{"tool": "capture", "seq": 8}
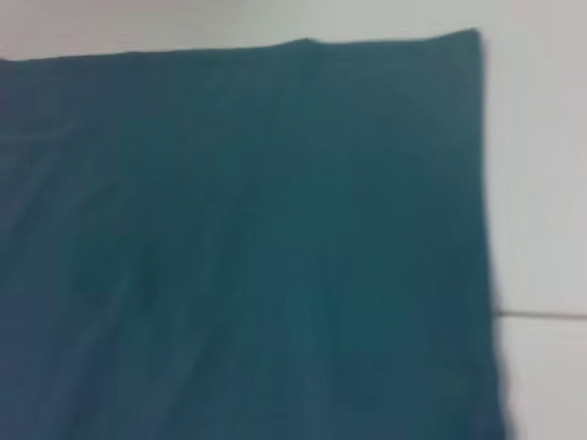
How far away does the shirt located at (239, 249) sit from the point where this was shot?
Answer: 37.9cm
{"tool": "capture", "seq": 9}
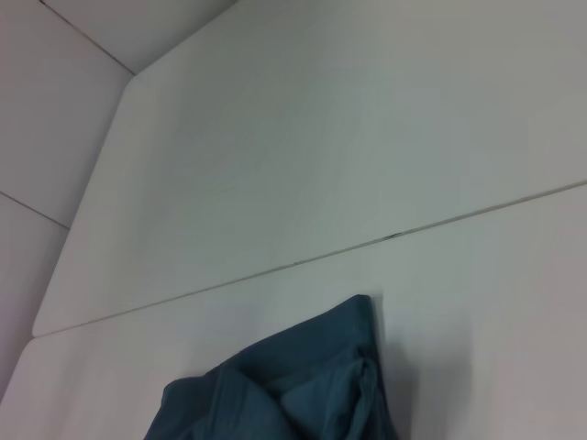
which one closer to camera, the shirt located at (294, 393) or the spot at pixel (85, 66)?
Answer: the shirt located at (294, 393)
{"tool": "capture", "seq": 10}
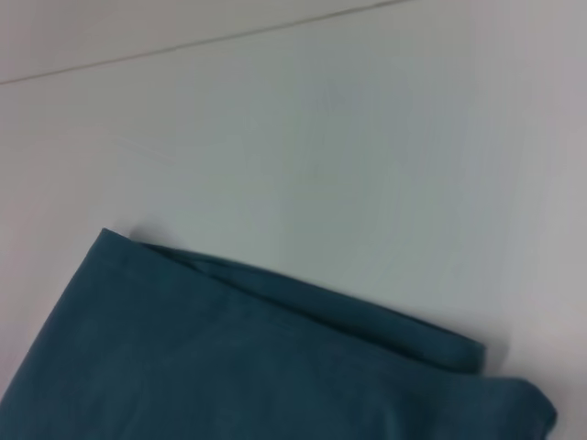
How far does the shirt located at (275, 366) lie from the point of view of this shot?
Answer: 26.3cm
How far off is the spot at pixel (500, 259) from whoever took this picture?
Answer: 23.3cm
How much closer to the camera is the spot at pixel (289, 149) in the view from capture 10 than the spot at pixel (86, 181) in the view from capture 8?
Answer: 13.6cm
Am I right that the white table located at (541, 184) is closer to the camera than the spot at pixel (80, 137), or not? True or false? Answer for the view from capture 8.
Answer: true
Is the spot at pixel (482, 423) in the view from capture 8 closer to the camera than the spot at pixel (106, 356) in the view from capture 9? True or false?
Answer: true
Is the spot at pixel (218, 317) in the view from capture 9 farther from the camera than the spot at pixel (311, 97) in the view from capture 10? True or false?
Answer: true
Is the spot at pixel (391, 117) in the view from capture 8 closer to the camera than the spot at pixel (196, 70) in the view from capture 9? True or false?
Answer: true
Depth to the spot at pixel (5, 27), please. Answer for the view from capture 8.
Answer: 67.6cm
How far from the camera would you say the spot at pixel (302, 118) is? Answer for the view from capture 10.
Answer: 32.2cm
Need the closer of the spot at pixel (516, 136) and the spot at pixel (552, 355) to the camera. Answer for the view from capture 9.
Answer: the spot at pixel (552, 355)
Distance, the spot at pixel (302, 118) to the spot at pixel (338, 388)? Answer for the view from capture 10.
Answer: 15.5cm
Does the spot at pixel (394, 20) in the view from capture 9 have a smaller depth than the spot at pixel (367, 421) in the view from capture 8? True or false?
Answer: false
